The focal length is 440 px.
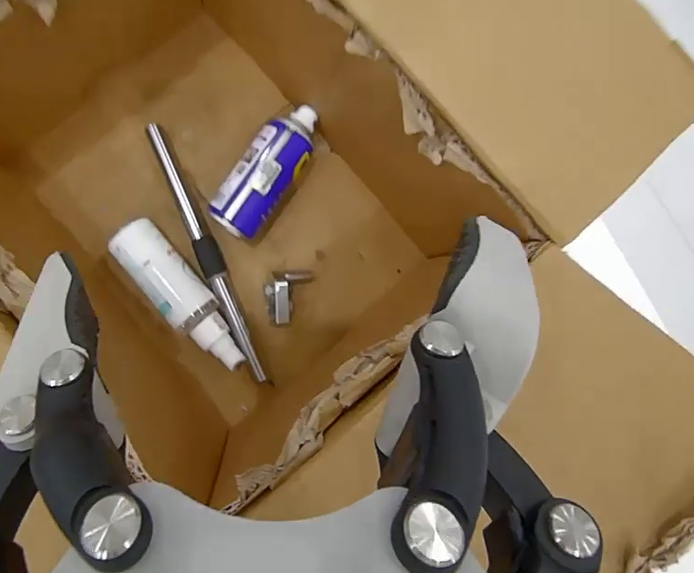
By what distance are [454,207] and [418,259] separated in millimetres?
105

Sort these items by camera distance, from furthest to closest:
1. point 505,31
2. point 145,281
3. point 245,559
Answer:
point 145,281 > point 505,31 > point 245,559

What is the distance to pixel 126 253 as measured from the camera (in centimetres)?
29.9

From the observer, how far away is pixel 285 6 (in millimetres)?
239

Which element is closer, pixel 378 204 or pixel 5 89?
pixel 5 89

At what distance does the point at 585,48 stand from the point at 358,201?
19.5cm

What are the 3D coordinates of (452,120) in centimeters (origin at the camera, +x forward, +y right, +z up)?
(21.2, 5.0, 7.9)

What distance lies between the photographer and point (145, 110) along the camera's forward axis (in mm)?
334

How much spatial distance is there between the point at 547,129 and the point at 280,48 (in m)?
0.185

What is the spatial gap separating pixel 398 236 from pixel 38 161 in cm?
29.9

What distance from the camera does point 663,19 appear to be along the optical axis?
1.198 meters

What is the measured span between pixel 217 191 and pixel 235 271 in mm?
68

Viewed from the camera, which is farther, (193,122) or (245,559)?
(193,122)

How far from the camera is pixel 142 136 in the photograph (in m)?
0.335

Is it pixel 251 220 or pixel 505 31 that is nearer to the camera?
pixel 505 31

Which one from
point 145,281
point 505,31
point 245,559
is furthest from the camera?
point 145,281

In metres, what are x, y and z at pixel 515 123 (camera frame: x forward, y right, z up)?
(0.215, 0.081, 0.079)

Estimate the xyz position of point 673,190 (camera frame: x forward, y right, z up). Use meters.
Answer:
(1.207, 0.864, 0.249)

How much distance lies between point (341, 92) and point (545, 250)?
0.154 m

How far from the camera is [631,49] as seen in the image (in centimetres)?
22.3

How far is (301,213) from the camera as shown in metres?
0.361

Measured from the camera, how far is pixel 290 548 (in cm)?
7.4

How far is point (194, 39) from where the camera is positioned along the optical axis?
339 millimetres
